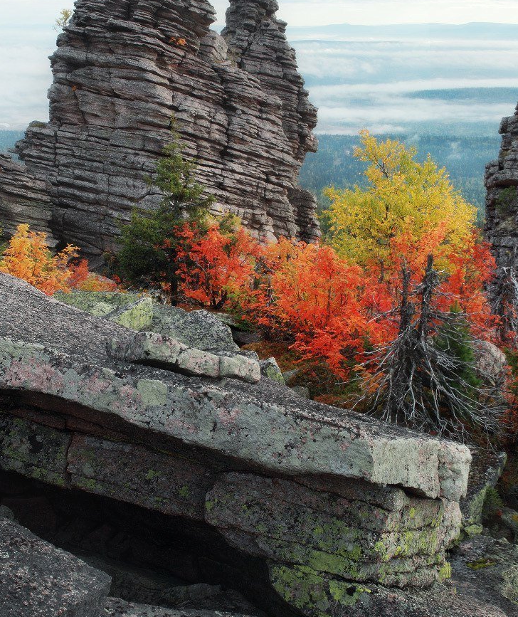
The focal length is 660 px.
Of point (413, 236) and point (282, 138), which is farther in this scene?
point (282, 138)

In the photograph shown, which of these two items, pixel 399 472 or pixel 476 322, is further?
pixel 476 322

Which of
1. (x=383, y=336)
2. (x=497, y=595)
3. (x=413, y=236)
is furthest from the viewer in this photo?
(x=413, y=236)

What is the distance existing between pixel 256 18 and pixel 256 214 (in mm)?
20578

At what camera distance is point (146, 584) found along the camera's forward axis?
886 centimetres

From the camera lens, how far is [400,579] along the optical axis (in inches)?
316

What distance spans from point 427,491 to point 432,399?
766 centimetres

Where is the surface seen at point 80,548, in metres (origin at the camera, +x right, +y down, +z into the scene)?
(-2.50, 3.36, 9.36)

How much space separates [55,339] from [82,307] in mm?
6985

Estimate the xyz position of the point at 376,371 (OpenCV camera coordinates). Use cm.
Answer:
(285, 152, 1605)

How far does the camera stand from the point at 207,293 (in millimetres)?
28019

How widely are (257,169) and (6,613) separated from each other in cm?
5252

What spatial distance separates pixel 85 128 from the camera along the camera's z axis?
5124cm

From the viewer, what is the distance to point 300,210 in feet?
213

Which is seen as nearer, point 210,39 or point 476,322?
point 476,322

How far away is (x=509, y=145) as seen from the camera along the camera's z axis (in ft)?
138

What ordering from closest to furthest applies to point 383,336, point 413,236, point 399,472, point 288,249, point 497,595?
point 399,472 < point 497,595 < point 383,336 < point 288,249 < point 413,236

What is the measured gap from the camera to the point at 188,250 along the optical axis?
27670 millimetres

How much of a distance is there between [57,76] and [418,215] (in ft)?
96.3

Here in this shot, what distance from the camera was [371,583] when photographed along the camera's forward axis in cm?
780

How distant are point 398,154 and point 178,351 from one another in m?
45.0

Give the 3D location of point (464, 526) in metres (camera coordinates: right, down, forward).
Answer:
(3.76, 3.98, 11.99)

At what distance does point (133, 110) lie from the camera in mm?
49998
